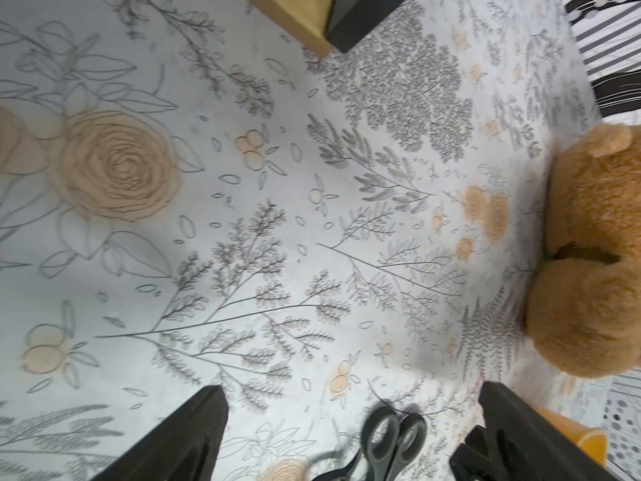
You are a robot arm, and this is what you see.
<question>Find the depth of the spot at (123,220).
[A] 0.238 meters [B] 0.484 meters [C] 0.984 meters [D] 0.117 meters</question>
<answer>[D] 0.117 meters</answer>
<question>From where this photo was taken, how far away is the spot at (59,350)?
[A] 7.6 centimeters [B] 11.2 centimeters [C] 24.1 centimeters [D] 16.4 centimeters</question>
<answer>[B] 11.2 centimeters</answer>
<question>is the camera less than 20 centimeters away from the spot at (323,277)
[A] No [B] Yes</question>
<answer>[B] Yes</answer>
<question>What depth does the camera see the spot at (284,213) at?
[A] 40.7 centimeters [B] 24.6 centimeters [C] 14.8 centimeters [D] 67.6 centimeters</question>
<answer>[C] 14.8 centimeters</answer>
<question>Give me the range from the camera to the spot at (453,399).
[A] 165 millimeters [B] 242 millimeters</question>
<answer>[B] 242 millimeters</answer>
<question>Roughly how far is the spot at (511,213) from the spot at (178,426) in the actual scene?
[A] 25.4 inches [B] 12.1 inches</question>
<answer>[B] 12.1 inches</answer>
